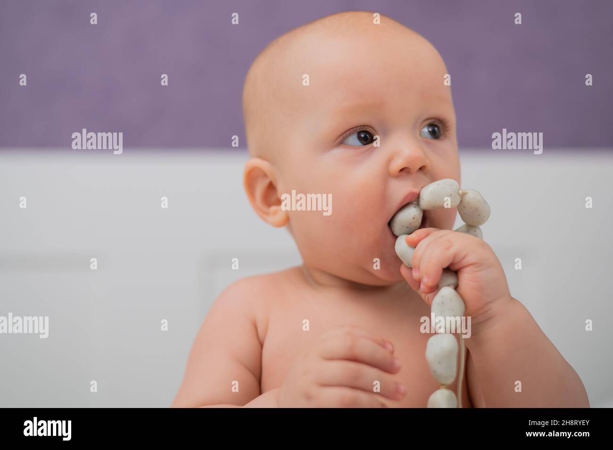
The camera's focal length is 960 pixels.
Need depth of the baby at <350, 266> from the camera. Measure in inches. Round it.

approximately 25 in

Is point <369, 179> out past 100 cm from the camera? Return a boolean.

false

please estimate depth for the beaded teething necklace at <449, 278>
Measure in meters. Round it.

approximately 0.55 m

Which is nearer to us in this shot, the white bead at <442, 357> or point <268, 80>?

the white bead at <442, 357>

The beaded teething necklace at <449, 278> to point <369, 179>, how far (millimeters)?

approximately 87 mm

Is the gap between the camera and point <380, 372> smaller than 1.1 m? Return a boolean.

true

